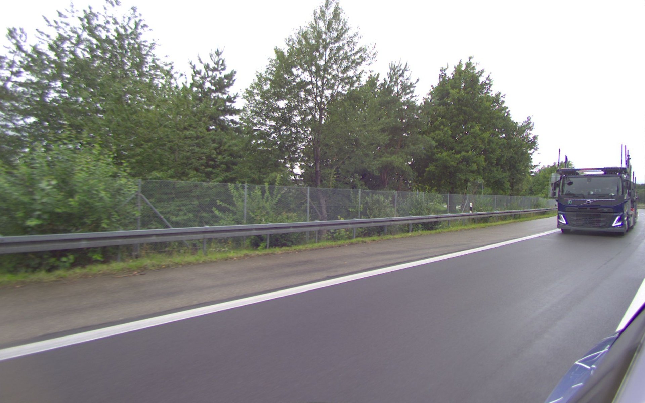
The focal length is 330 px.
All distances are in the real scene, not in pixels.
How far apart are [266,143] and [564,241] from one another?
1376 centimetres

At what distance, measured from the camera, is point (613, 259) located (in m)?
8.46

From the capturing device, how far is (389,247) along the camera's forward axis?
10.6 meters

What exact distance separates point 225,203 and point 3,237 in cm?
492

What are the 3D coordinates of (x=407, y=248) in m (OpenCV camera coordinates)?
(2.78, 1.52, 10.36)

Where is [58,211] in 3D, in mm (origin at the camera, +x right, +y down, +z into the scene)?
(-5392, 281, 6923)

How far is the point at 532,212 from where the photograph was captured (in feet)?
98.9

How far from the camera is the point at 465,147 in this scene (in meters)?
28.6

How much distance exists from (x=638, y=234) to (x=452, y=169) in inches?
496

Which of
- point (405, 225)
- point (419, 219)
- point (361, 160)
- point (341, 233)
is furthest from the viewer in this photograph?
point (361, 160)

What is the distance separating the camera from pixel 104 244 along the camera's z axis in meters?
7.08

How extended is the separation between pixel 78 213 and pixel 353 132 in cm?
1340

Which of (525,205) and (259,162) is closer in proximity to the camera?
(259,162)

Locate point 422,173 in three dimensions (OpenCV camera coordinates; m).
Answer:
(9.28, -2.11, 29.75)

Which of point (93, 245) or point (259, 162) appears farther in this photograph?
point (259, 162)

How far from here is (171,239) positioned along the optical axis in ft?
26.1

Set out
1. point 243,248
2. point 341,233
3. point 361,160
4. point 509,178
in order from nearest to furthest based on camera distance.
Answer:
point 243,248 < point 341,233 < point 361,160 < point 509,178

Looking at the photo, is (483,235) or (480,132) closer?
(483,235)

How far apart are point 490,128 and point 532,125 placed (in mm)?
11754

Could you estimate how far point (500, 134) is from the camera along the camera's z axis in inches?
1141

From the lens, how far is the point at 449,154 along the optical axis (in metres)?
27.1

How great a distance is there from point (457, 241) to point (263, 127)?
9.38 metres

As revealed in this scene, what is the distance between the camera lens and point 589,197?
14925mm
